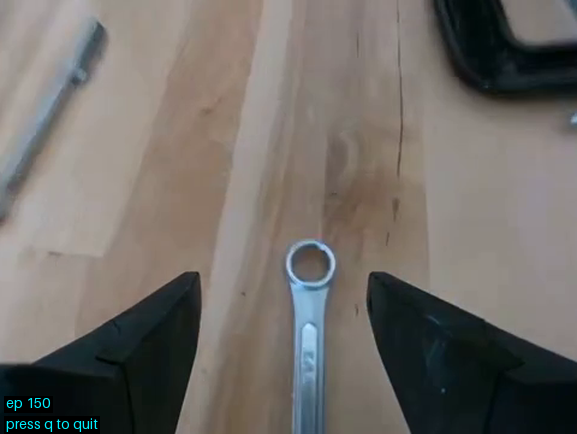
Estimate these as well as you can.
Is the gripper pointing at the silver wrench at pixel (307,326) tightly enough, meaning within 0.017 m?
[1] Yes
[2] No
[2] No
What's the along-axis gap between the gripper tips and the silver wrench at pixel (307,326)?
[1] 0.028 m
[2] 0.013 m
[1] 0.028 m
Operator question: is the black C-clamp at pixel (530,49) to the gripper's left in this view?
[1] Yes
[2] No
[2] No
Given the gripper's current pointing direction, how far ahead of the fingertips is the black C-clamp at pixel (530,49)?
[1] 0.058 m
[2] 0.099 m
[2] 0.099 m
